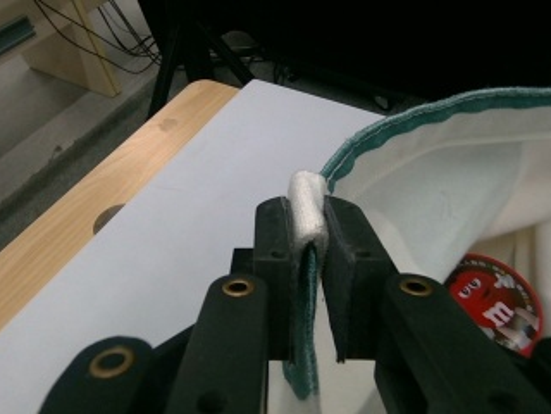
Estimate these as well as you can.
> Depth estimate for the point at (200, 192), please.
0.379 m
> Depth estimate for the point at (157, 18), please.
1.243 m
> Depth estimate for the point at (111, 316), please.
0.304 m
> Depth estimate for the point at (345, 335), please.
0.081 m
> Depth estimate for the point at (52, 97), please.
1.566 m
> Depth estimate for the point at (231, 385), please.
0.050 m
